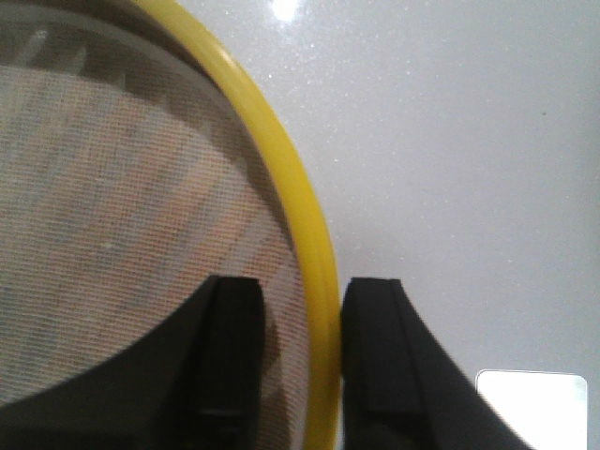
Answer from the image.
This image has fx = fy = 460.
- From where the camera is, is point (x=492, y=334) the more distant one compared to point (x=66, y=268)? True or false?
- True
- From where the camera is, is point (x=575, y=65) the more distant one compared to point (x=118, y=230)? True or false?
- True
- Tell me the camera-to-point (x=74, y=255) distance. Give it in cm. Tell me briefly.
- It's 14.4 cm away.
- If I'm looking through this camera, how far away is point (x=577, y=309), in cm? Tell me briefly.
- I'd say 16.5 cm.
